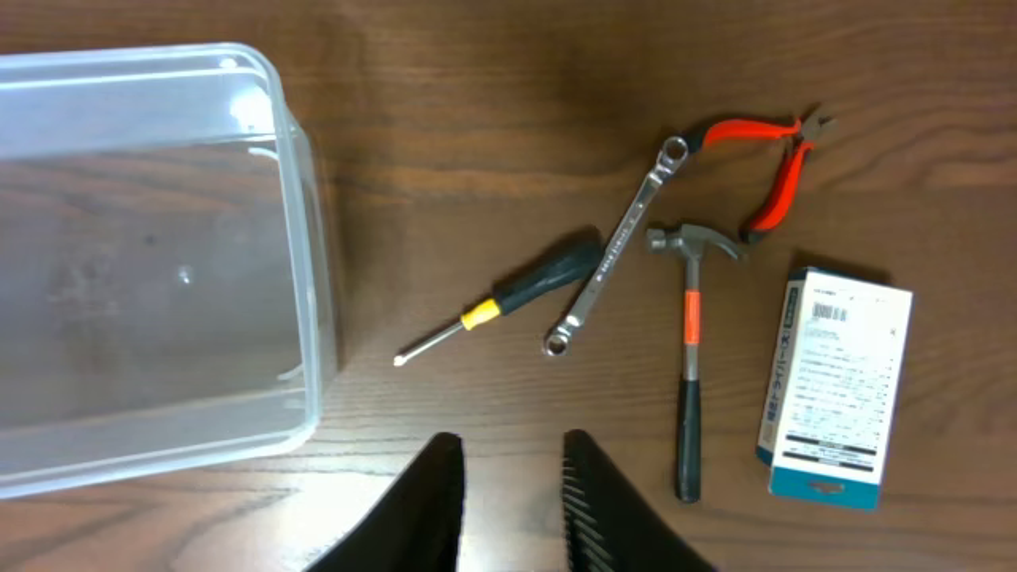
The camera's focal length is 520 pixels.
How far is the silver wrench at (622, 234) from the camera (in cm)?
34.3
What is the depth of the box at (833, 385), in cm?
34.2
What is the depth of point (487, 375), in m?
0.334
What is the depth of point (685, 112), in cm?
34.9
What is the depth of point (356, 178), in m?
0.327
